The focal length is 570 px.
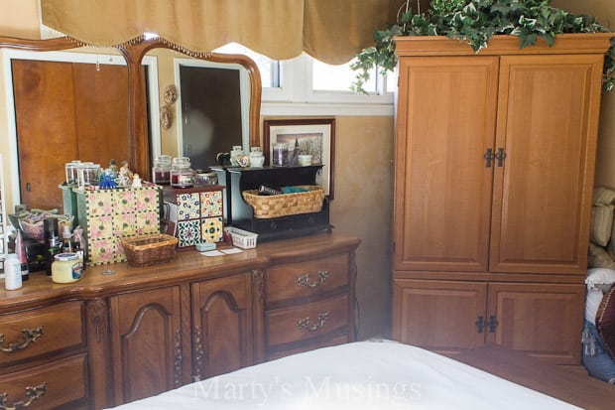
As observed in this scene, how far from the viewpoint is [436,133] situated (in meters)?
2.80

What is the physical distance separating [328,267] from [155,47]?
1.24m

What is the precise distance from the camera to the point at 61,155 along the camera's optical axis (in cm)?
228

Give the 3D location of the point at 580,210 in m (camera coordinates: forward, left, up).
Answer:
(2.80, -1.35, -0.03)

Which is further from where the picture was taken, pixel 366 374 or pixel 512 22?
pixel 512 22

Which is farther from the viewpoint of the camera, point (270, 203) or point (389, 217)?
point (389, 217)

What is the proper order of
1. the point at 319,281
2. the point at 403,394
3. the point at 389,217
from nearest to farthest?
the point at 403,394 < the point at 319,281 < the point at 389,217

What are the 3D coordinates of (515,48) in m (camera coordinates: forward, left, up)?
(2.68, -0.98, 0.74)

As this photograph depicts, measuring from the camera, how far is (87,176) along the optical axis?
7.54 feet

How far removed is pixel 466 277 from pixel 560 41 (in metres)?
1.22

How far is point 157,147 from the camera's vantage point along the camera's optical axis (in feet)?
8.28

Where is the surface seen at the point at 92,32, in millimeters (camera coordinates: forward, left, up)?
(2293, 866, 696)

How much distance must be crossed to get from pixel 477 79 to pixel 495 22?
27 centimetres

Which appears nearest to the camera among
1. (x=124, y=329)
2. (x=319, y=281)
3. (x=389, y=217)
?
(x=124, y=329)

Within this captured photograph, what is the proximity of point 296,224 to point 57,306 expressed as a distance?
1.14 metres

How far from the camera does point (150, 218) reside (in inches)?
92.0

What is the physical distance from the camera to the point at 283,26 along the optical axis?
9.32ft

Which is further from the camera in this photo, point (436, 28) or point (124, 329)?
point (436, 28)

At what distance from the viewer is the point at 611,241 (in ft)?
9.61

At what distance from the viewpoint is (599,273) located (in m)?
2.80

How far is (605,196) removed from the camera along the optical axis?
2910 mm

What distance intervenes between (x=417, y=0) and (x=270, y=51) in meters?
0.98

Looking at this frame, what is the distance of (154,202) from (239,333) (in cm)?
64
